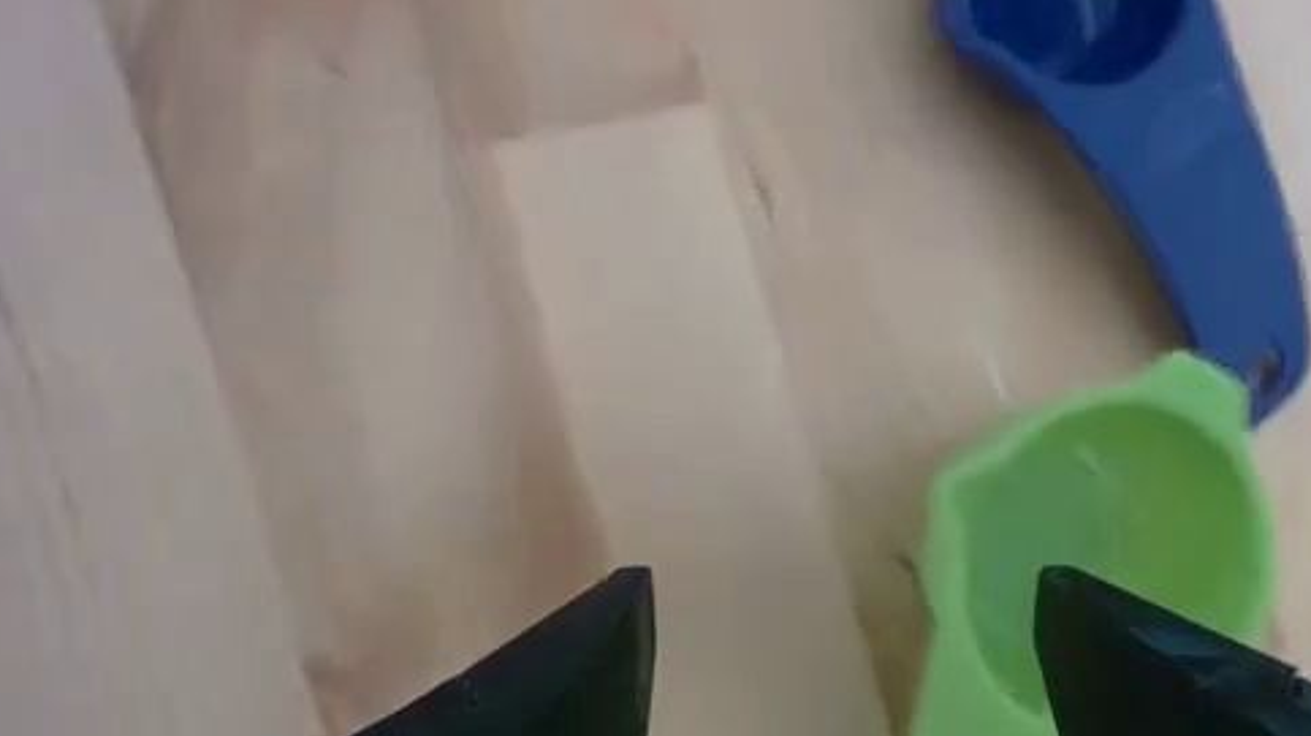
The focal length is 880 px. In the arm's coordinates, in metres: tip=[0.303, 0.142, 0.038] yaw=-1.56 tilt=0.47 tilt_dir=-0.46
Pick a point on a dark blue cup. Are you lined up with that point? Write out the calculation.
Dark blue cup: pixel (1122, 63)
Where the gripper would land: (766, 562)
Offset right in the image ~ 0.067 m
Offset up in the image ~ 0.097 m
Image right, in the arm's axes = (cos(yaw), sin(yaw)) = (cos(-1.56), sin(-1.56)) = (0.011, -1.000)
Image up, in the arm's axes = (-sin(yaw), cos(yaw)) = (1.000, 0.011)
Move = offset right * image right + offset up * image up = 0.067 * (0.011, -1.000) + 0.097 * (1.000, 0.011) = (0.098, -0.066) m
Target = tip + move = (0.303, 0.142) + (0.098, -0.066) = (0.401, 0.076) m
Length of the move = sqrt(0.098**2 + (-0.066)**2) = 0.118 m
Lined up (within 0.02 m)? 0.118 >= 0.02, so no
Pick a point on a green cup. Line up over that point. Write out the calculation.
Green cup: pixel (1100, 530)
Where the gripper would land: (766, 562)
Offset right in the image ~ 0.064 m
Offset up in the image ~ 0.006 m
Image right, in the arm's axes = (cos(yaw), sin(yaw)) = (cos(-1.56), sin(-1.56)) = (0.011, -1.000)
Image up, in the arm's axes = (-sin(yaw), cos(yaw)) = (1.000, 0.011)
Move = offset right * image right + offset up * image up = 0.064 * (0.011, -1.000) + 0.006 * (1.000, 0.011) = (0.007, -0.064) m
Target = tip + move = (0.303, 0.142) + (0.007, -0.064) = (0.310, 0.078) m
Length of the move = sqrt(0.007**2 + (-0.064)**2) = 0.064 m
Lined up before the move (within 0.02 m)? 0.064 >= 0.02, so no
